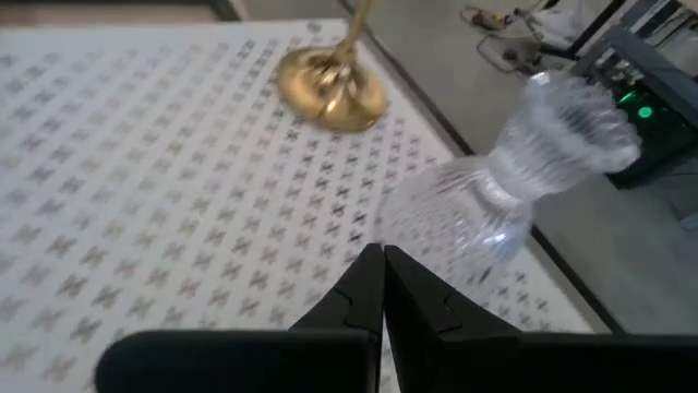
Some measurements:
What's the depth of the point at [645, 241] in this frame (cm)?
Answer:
195.0
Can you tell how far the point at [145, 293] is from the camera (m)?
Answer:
0.121
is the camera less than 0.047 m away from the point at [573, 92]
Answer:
no
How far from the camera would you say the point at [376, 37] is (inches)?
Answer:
81.3
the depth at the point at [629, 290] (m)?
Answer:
1.691
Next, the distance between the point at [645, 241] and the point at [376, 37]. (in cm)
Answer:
189.7
